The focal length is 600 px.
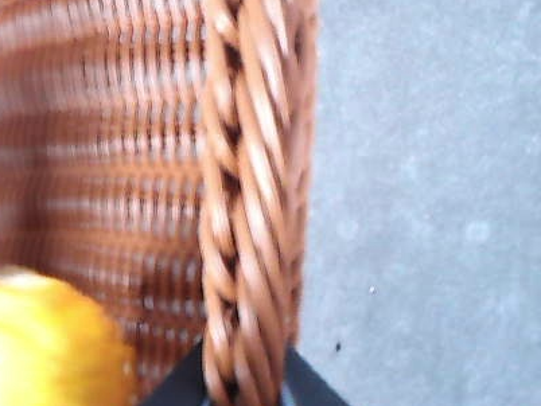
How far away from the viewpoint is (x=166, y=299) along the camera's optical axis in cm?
17.6

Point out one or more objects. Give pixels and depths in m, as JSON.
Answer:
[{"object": "bench", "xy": [483, 178], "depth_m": 0.295}, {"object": "corn", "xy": [10, 367], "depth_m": 0.135}]

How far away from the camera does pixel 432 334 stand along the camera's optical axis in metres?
0.28

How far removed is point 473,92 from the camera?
311mm

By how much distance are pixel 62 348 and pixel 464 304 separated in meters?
0.20

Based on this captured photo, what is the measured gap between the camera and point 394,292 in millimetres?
295

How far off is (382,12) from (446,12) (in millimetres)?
34

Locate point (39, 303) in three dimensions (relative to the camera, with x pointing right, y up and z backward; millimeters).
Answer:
(-58, -25, -151)

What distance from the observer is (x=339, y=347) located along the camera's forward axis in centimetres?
29.7

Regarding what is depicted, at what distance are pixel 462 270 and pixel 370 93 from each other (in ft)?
0.36

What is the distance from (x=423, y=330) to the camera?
0.28 m

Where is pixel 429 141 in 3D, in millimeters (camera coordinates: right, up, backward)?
(80, 31, -312)

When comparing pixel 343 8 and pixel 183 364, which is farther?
pixel 343 8

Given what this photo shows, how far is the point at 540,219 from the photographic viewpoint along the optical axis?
0.28 metres

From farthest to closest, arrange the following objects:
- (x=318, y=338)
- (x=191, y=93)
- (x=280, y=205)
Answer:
(x=318, y=338) > (x=191, y=93) > (x=280, y=205)

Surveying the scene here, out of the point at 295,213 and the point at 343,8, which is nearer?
the point at 295,213

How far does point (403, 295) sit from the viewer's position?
0.962ft
